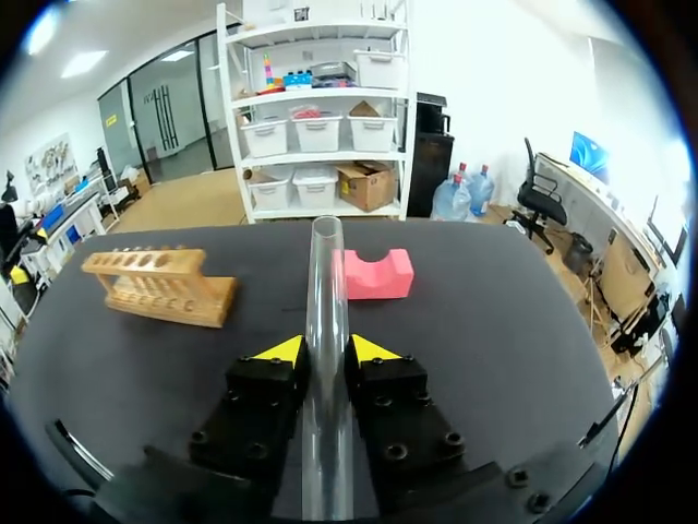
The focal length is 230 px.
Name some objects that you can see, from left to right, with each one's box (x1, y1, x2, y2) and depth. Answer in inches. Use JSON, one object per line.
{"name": "wooden test tube rack", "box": [82, 249, 236, 327], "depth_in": 9.9}
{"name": "white metal shelf", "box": [232, 87, 408, 109], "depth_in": 42.9}
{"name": "white metal shelf", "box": [240, 150, 405, 169], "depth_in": 52.9}
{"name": "white plastic storage bin", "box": [241, 118, 288, 157], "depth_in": 49.9}
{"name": "white plastic storage bin", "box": [249, 175, 293, 211], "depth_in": 60.9}
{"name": "white metal shelf", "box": [252, 196, 400, 219], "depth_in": 63.5}
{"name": "white plastic storage bin", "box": [292, 114, 342, 152], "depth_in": 49.1}
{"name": "white plastic storage bin", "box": [293, 166, 338, 209], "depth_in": 58.2}
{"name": "brown cardboard box", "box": [337, 162, 397, 212], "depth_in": 56.4}
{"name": "pink plastic holder", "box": [345, 249, 413, 300], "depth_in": 9.5}
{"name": "white plastic storage bin", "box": [348, 116, 397, 152], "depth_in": 48.6}
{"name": "white plastic storage bin", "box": [354, 50, 407, 90], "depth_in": 38.1}

